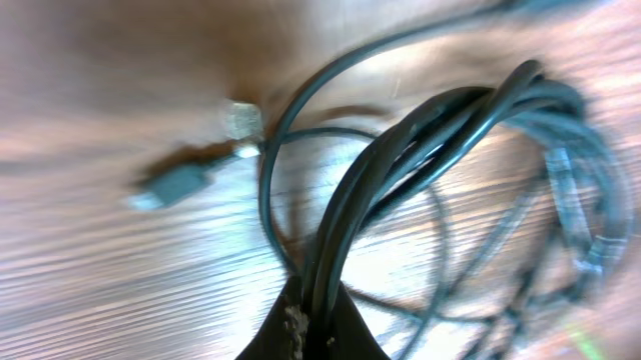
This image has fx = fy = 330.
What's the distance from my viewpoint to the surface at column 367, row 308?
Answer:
6.8 in
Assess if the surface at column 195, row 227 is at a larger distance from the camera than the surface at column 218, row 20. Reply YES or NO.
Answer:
YES
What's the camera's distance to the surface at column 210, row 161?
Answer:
4.4 in
